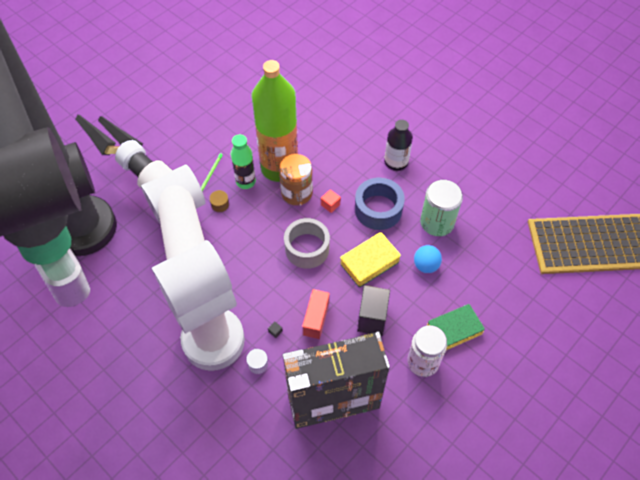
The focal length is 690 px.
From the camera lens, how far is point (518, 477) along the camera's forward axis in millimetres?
1210

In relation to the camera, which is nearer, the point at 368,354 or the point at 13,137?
the point at 13,137

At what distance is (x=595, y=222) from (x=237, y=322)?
0.79 metres

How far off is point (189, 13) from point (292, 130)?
0.63m

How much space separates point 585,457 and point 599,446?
0.04 m

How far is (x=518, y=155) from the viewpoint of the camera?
158.2 cm

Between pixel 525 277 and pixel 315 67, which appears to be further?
pixel 315 67

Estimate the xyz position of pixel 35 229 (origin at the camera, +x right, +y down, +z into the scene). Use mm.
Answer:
(-338, -12, 816)

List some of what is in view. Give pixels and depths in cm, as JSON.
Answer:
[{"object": "jar", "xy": [296, 179], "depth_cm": 142.5}, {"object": "box", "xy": [336, 379], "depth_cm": 108.1}]

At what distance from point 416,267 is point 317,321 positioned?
25.5 centimetres

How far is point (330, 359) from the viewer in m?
1.10

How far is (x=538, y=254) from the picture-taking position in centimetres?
143.0

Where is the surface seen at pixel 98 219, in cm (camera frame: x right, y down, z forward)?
(-46.6, -4.3, 144.5)

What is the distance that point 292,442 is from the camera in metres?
1.24

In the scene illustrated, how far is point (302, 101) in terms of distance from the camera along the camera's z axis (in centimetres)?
166.9

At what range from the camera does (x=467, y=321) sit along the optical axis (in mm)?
1338

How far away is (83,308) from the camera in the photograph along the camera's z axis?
138.0 cm

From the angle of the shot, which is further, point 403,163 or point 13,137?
point 403,163
